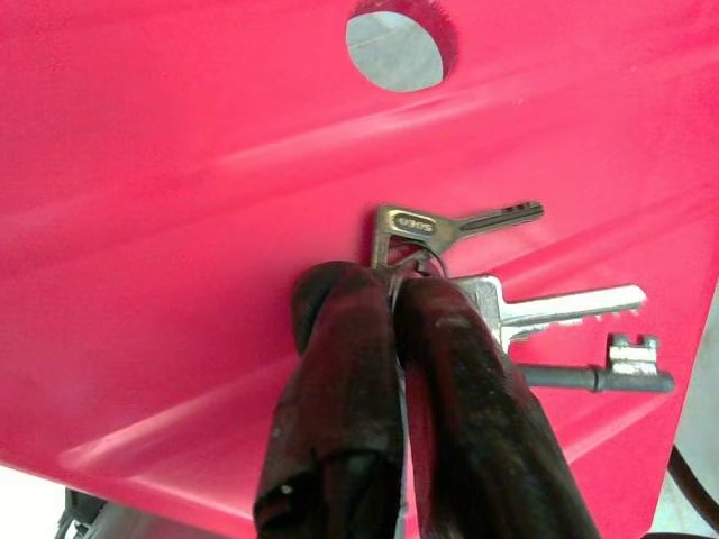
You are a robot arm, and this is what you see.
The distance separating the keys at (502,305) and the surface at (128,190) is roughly 9.2 centimetres.
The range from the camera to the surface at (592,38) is 13.5 centimetres.
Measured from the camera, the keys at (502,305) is 11.3 centimetres away.
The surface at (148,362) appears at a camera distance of 10.1 centimetres.
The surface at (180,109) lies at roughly 10.0 centimetres from the camera.
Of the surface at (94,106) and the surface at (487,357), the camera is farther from the surface at (94,106).
